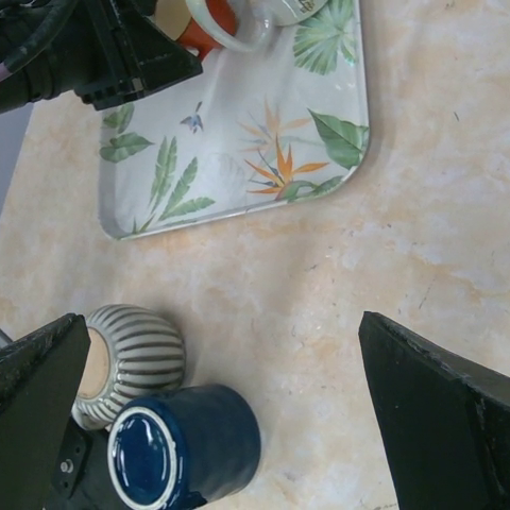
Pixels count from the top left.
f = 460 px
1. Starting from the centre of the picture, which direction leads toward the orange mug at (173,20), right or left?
left
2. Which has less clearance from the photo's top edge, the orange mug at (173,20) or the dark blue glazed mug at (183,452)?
the orange mug
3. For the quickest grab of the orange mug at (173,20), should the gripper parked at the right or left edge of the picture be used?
left
